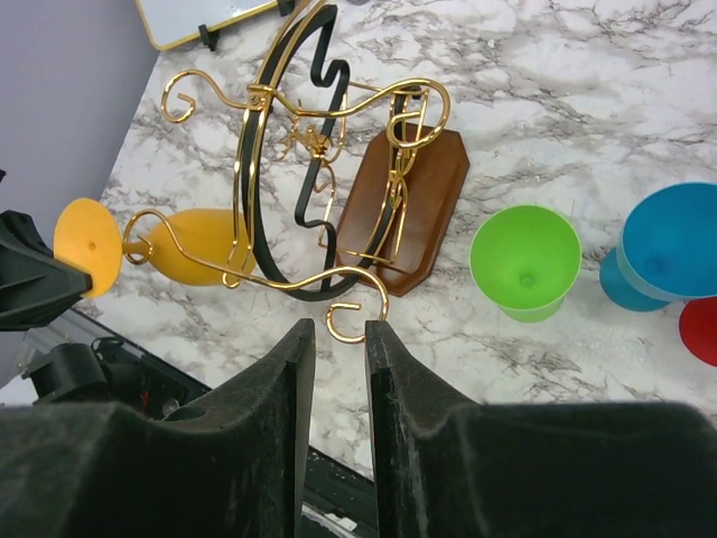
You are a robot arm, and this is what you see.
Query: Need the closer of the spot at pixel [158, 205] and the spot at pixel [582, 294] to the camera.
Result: That would be the spot at pixel [582, 294].
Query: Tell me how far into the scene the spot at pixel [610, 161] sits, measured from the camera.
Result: The spot at pixel [610, 161] sits about 47.9 centimetres away.
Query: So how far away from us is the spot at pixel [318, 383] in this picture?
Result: Looks like 56.0 centimetres.
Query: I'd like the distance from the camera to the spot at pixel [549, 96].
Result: Estimated at 51.7 centimetres.
